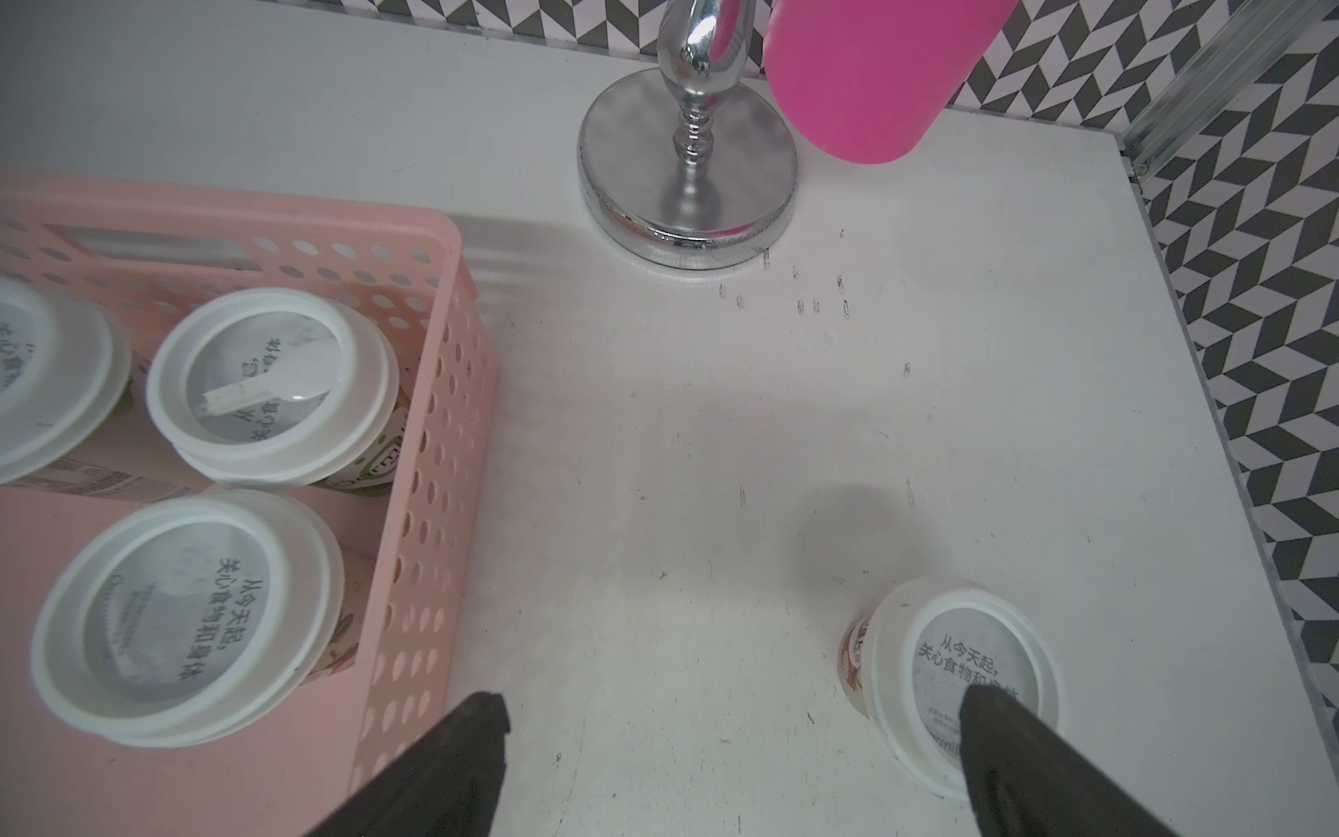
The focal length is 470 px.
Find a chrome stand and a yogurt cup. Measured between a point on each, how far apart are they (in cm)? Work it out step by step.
Chrome stand: pixel (689, 189), depth: about 30.2 cm
Yogurt cup: pixel (934, 667), depth: about 18.0 cm
Gap in the image plane: about 25.0 cm
Depth gap = 30.2 - 18.0 = 12.2 cm
Total distance = sqrt(gap in the image plane^2 + depth gap^2) = sqrt(25.0^2 + 12.2^2) = 27.8 cm
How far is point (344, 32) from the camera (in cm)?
33.8
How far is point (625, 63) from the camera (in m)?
0.37
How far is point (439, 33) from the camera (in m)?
0.35
